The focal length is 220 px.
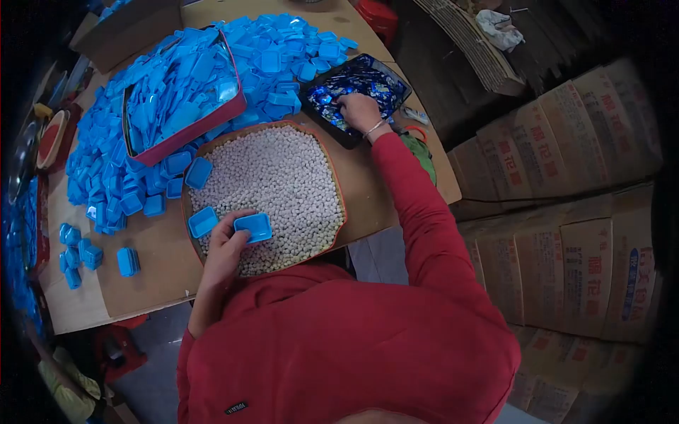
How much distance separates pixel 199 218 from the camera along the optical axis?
0.343m

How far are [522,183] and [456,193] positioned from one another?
0.676 metres

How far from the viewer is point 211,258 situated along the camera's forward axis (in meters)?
0.279

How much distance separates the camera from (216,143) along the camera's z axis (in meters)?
0.377

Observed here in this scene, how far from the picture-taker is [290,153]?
1.355ft

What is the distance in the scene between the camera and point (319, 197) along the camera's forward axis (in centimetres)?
41.9

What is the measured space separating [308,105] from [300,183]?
0.225 metres

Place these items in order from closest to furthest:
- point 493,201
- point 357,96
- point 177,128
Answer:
point 177,128
point 357,96
point 493,201

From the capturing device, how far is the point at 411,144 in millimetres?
524

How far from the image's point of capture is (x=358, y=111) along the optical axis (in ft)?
1.318

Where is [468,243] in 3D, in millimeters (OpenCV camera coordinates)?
(672, 119, 982)

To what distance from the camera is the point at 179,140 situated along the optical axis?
0.303m

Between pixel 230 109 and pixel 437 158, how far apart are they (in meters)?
0.527

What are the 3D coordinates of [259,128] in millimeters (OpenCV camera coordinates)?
(-166, -192, 404)

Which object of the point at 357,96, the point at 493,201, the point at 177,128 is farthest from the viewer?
the point at 493,201

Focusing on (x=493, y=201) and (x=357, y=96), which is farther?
(x=493, y=201)

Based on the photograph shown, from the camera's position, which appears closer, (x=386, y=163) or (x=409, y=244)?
(x=409, y=244)

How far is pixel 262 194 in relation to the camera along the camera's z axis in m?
0.391

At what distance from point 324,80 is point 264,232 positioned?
1.395 feet

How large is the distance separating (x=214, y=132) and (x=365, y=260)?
1.069m

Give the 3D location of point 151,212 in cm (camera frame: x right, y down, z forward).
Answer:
(-40.2, -1.8, 33.9)

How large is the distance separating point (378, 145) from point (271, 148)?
207mm
